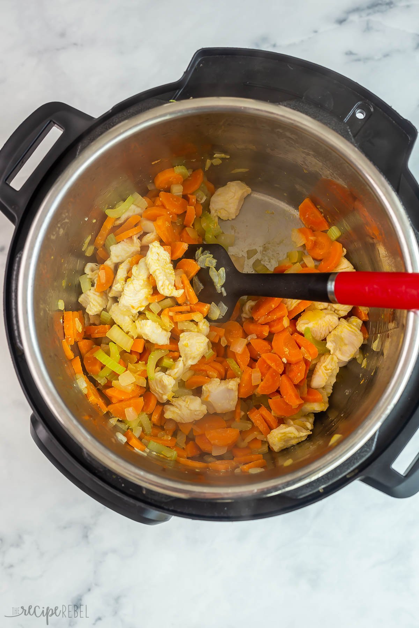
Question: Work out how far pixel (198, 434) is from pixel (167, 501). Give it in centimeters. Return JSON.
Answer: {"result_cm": 5.7}

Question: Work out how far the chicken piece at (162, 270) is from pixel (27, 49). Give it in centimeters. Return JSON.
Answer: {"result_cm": 16.9}

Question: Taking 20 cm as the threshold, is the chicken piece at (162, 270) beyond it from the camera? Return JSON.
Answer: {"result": true}

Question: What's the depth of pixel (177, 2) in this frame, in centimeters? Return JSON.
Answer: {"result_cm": 36.6}

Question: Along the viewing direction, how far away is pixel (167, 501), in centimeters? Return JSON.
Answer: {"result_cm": 28.4}

